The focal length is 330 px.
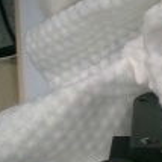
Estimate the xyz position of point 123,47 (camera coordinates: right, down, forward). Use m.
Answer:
(0.014, -0.011, 0.104)

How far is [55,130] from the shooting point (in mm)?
99

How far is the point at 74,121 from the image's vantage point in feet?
0.326

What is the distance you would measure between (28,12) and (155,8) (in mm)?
240

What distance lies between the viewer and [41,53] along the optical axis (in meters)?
0.118

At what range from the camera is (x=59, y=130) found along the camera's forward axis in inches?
3.90

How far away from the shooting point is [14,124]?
0.099m

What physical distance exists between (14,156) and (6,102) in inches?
11.56

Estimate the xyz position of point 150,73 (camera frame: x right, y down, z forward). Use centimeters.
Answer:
(2.0, -0.2, 9.4)

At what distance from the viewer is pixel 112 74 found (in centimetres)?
9.7

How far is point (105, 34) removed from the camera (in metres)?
0.102

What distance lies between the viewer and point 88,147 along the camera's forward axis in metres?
0.106

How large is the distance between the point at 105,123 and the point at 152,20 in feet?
0.116

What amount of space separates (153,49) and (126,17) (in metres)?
0.012

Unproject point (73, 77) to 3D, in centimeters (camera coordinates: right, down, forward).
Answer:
(-0.2, -0.1, 11.7)

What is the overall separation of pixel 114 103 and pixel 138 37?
0.022 m

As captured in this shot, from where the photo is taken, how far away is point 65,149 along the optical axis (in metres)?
0.103
